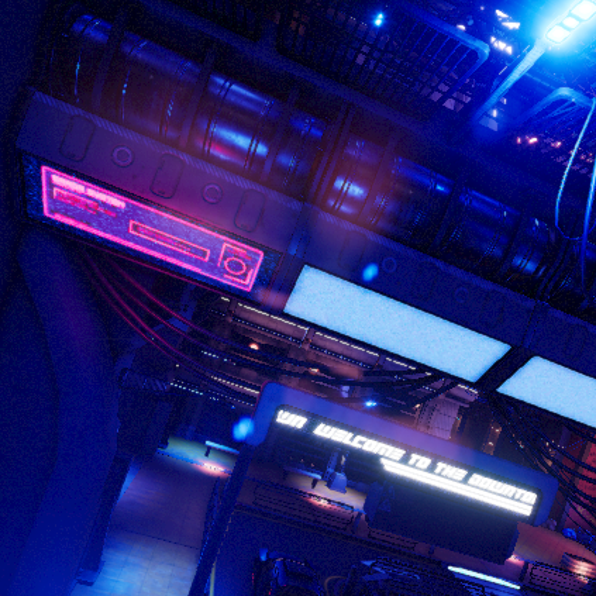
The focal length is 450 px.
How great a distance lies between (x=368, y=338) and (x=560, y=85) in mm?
21229

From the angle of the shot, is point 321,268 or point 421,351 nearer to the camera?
point 321,268

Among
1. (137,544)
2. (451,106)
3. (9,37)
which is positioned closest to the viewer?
(9,37)

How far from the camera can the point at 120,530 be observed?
14716mm

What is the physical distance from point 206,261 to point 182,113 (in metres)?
2.58

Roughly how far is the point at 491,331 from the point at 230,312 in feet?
66.8

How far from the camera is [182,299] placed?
1238cm

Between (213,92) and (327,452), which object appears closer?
(213,92)

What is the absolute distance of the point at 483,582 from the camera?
20976 millimetres

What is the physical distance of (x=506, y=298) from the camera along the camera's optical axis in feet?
28.8

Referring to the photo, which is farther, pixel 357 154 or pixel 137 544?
pixel 137 544

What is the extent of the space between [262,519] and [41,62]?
18.5 m

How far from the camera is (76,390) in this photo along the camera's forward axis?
9.09 m

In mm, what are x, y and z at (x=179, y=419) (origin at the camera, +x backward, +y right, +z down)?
(-27676, -7302, 7583)

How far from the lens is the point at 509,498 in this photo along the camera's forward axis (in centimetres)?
718

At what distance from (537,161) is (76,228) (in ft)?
29.0

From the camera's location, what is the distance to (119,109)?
8.41 metres

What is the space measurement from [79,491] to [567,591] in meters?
27.1

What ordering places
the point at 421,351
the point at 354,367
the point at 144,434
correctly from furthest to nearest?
the point at 354,367
the point at 144,434
the point at 421,351

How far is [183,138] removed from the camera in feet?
27.1

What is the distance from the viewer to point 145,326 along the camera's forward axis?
897 cm

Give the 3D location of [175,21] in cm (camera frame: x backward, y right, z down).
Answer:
(-812, -203, -458)

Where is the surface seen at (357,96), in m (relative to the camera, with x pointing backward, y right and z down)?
(-8.37, 1.07, -3.55)
